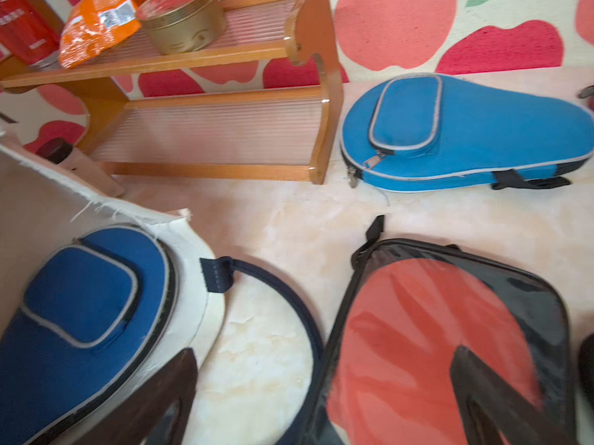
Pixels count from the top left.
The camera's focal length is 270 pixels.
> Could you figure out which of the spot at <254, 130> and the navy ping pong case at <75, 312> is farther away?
The spot at <254, 130> is the farther one.
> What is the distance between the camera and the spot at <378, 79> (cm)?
Around 47.8 cm.
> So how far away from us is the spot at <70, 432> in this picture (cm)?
It's about 28.0 cm away.
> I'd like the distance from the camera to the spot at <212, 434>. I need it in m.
About 0.257 m from the camera.
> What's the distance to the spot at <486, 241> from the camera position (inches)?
It's roughly 10.6 in from the lens.
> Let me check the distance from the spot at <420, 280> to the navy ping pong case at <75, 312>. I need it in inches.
Straight line: 14.7 in.
